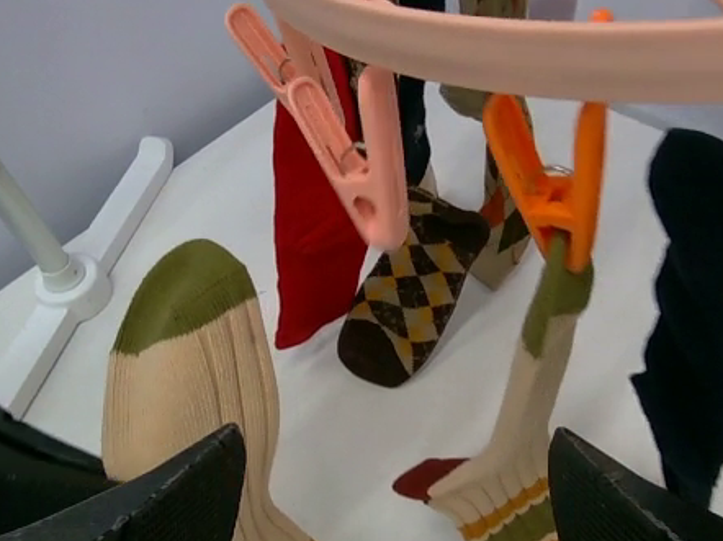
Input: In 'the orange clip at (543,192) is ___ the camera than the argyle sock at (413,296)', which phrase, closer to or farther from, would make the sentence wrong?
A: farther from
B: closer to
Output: A
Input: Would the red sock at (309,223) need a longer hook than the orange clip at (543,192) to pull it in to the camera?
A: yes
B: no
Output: A
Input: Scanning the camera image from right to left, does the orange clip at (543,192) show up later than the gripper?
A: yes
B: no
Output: B
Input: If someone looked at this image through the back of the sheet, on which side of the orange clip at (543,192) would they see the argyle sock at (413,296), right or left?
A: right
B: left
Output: A
